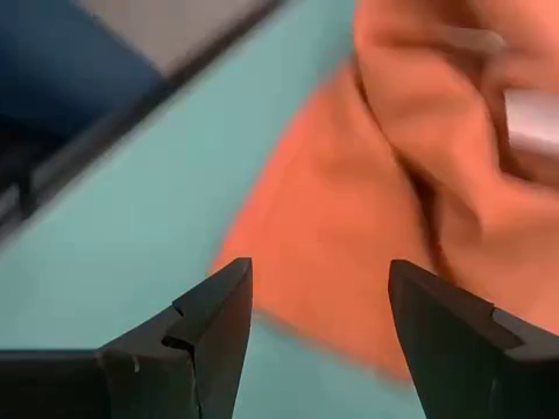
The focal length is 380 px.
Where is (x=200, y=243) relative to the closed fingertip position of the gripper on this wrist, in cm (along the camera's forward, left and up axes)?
(8.5, 5.2, 0.1)

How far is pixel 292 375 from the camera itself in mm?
171

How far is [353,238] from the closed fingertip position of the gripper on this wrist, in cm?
8.7

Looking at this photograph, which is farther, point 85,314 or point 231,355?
point 85,314

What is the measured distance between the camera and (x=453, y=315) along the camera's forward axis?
69 millimetres

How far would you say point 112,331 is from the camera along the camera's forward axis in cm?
17.0

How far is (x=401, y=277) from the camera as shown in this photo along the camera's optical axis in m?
0.092

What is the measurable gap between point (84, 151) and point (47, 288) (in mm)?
80

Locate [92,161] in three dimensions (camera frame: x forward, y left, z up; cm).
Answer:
(21.2, 10.5, 2.7)

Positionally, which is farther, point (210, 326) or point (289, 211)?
point (289, 211)

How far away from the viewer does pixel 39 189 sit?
0.661ft

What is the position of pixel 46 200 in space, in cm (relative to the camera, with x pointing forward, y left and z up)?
(19.9, 12.3, 0.5)

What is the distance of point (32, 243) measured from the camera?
18.6 centimetres

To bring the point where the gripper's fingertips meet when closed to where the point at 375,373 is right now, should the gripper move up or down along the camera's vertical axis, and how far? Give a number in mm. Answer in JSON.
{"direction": "down", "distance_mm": 56}

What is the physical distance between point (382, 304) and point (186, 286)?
3.76 inches

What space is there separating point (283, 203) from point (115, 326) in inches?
3.95

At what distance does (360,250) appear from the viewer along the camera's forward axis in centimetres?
18.9

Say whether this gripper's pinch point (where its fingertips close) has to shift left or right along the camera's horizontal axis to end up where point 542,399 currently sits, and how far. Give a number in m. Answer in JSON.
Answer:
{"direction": "right", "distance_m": 0.023}

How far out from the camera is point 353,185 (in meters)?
0.201

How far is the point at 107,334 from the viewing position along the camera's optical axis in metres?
0.169

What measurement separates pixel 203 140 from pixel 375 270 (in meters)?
0.124

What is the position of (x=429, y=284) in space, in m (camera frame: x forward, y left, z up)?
(0.084, -0.034, -0.017)

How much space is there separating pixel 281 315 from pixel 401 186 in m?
0.090
